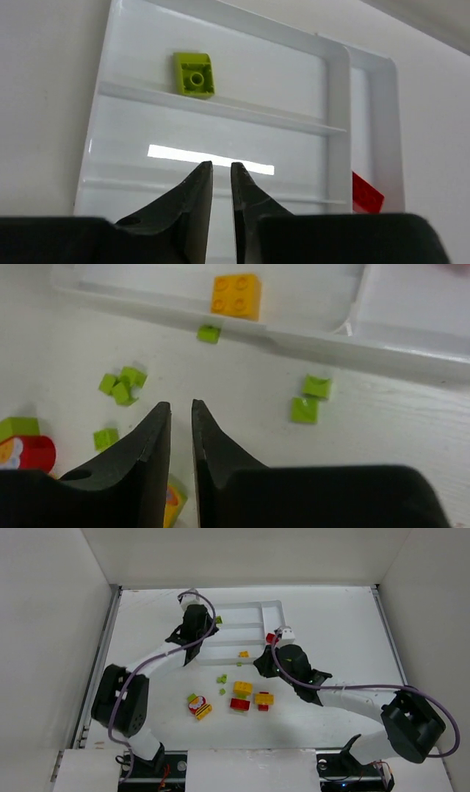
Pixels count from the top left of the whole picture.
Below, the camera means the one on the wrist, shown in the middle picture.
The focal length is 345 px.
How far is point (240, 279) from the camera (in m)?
0.246
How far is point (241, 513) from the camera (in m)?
0.032
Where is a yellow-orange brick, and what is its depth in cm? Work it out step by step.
Location: (236, 295)
Edge pixels: (212, 292), (261, 297)
Size in the image = sqrt((261 - 212)^2 + (297 - 292)^2) = 49 px
Actual size ≈ 3.5 cm
Distance = focal length * actual size / size in the image = 345 * 3.5 / 49 = 24.6 cm
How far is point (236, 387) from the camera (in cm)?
25.8
